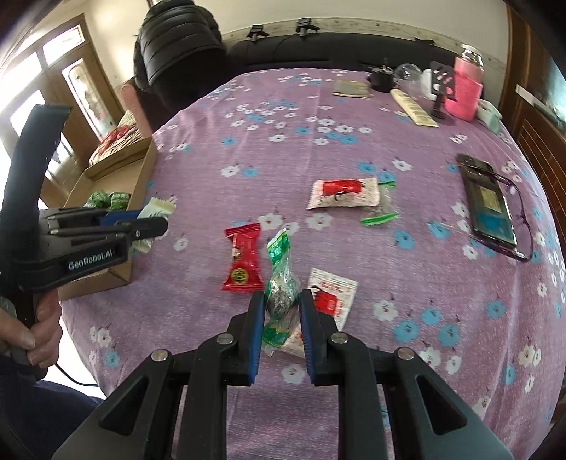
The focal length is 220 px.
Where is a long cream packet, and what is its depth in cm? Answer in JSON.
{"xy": [414, 105], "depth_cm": 30.2}
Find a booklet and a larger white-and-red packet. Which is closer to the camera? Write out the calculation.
Booklet: pixel (350, 88), depth ≈ 39.7 cm
Larger white-and-red packet: pixel (345, 193), depth ≈ 20.1 cm
Comparison: 20.1 < 39.7
Closer to the camera: larger white-and-red packet
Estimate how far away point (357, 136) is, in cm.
28.5
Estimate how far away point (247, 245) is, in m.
0.188
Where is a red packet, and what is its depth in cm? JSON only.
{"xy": [244, 264], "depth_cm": 17.9}
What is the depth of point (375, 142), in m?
0.273
